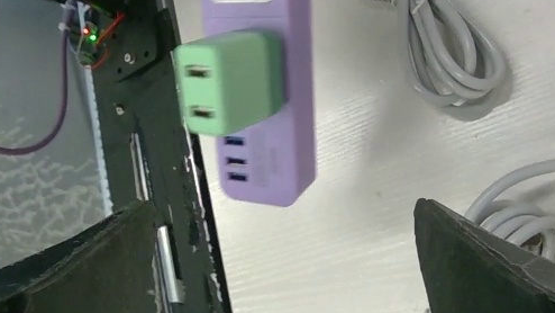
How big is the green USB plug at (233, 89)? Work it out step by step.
Physical span ~ 4.0 cm
Edges: (225, 34), (240, 130)
Span in the image = sqrt((240 - 225)**2 + (130 - 34)**2) = 97 px
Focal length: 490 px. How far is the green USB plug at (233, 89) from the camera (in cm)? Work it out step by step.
Distance from the camera = focal length * physical span / span in the image = 490 * 4.0 / 97 = 20.2 cm
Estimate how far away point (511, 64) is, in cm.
30.8
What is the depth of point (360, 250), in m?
0.350
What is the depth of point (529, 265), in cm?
9.3
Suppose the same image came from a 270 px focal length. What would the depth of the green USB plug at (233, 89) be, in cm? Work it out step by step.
Distance from the camera = focal length * physical span / span in the image = 270 * 4.0 / 97 = 11.1 cm
